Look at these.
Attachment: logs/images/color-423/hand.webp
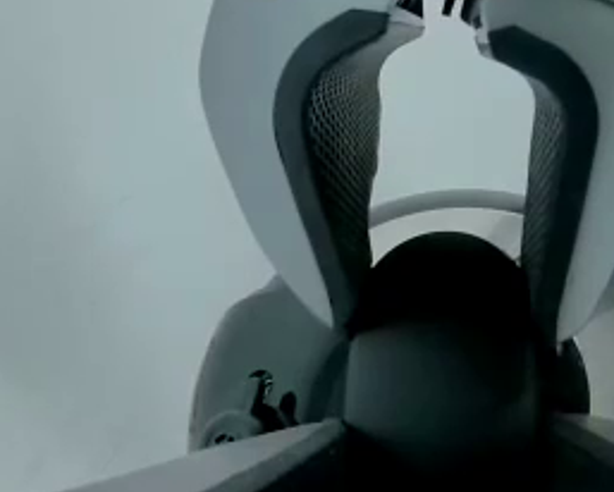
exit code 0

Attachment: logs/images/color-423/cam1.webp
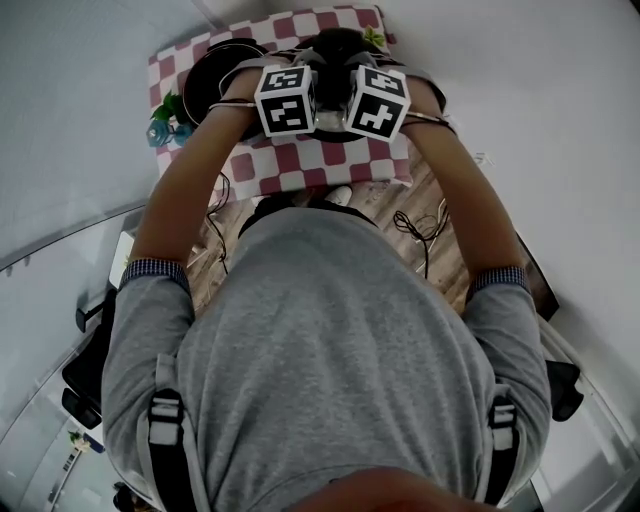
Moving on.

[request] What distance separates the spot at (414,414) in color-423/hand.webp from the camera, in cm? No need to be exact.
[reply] ~7 cm.
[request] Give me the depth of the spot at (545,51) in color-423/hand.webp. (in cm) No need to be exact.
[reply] ~6 cm.
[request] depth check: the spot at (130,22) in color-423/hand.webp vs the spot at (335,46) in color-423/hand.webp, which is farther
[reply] The spot at (130,22) in color-423/hand.webp.
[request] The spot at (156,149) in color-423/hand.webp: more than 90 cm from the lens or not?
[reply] No.
